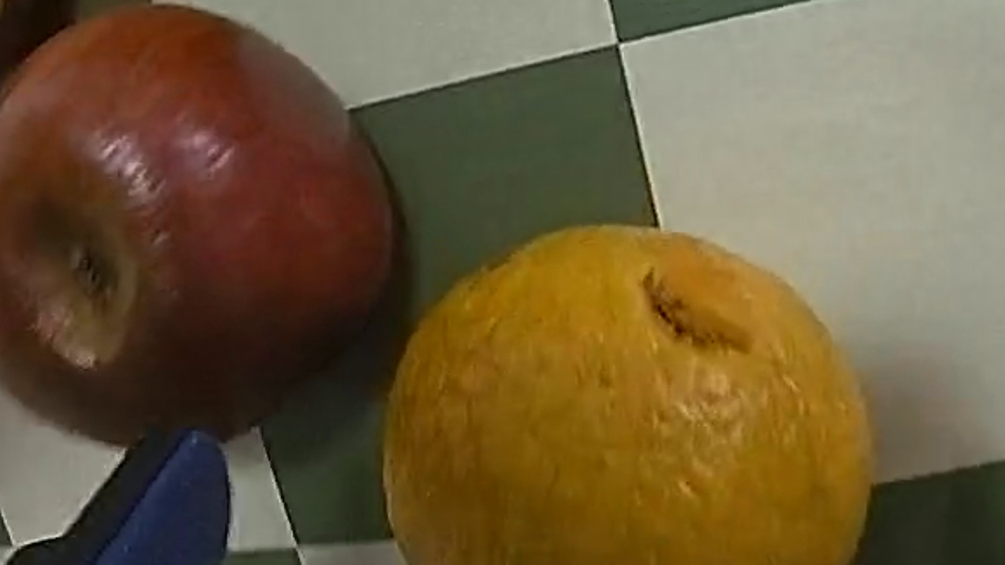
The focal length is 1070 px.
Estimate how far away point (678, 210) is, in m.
0.16
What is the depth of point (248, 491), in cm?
18.4
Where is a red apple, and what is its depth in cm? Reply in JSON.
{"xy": [168, 212], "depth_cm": 12.6}
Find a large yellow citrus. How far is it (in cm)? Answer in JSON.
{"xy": [629, 446], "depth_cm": 11.6}
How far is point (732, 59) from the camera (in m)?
0.16
